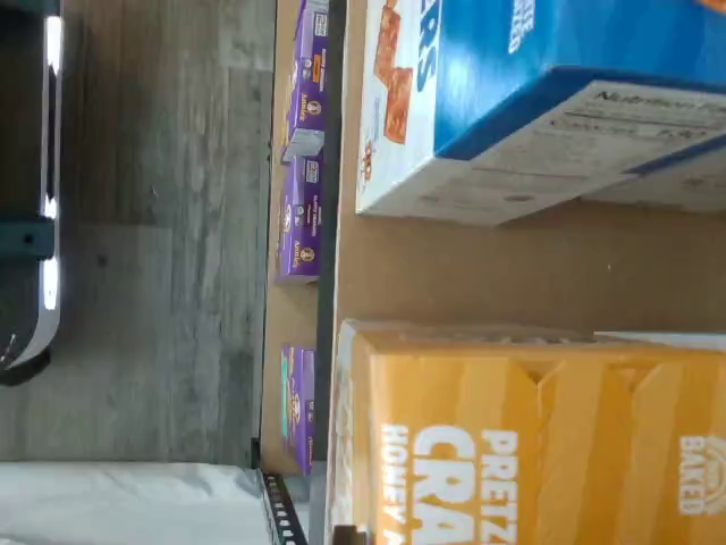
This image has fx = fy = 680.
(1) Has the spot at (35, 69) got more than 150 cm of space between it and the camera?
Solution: No.
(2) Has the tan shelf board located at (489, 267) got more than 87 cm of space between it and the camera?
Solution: No.
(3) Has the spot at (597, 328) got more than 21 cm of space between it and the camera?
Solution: Yes.
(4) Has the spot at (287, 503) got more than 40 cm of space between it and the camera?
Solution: Yes.
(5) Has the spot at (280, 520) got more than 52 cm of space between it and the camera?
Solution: Yes.
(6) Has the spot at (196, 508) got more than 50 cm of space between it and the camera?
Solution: Yes.
